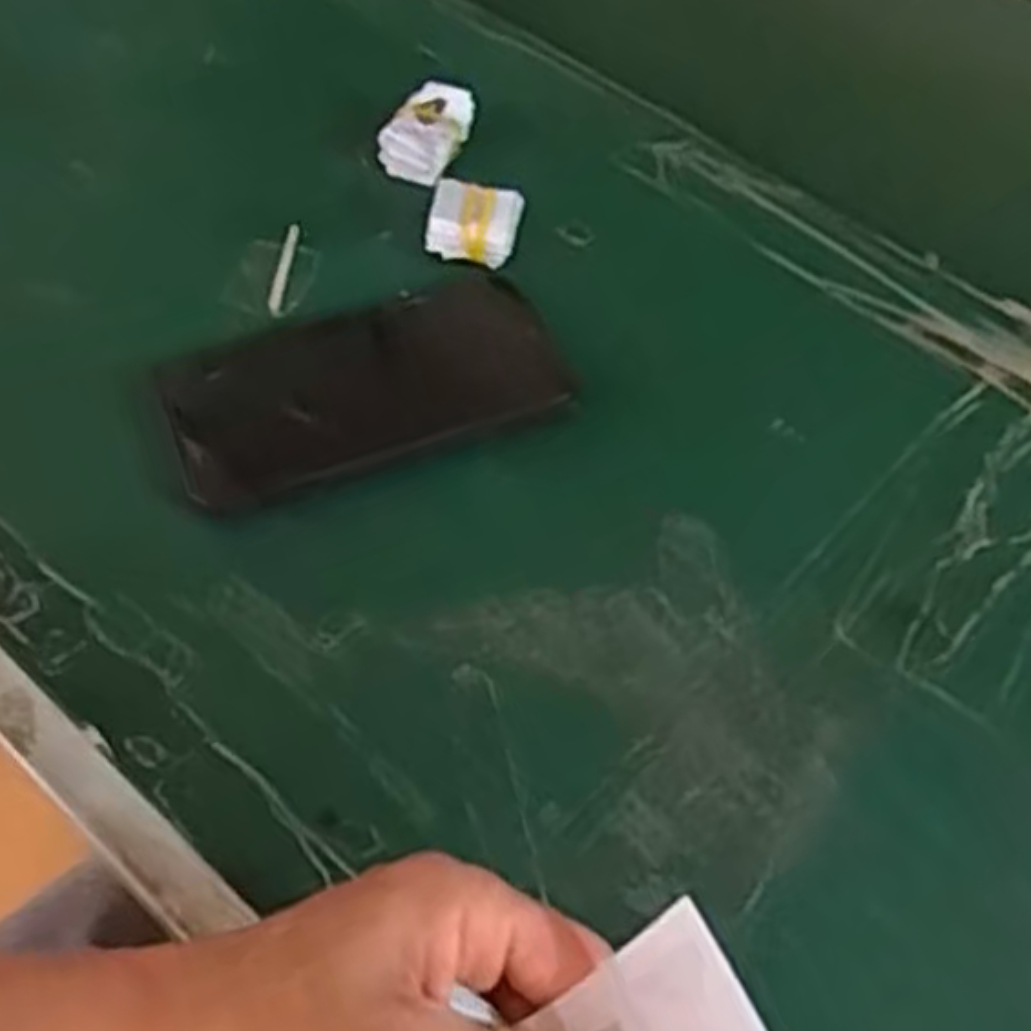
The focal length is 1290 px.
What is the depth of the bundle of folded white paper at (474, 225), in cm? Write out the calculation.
Opposite edges: (428, 214), (518, 233)
Real size ≈ 4.1 cm
Size in the image = sqrt((518 - 428)^2 + (233 - 214)^2) = 92 px
Depth = focal length * real size / size in the image = 1290 * 4.1 / 92 = 57.5 cm
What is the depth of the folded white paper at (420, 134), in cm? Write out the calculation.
Opposite edges: (461, 86), (391, 179)
Real size ≈ 5.4 cm
Size in the image = sqrt((461 - 391)^2 + (179 - 86)^2) = 116 px
Depth = focal length * real size / size in the image = 1290 * 5.4 / 116 = 60.1 cm
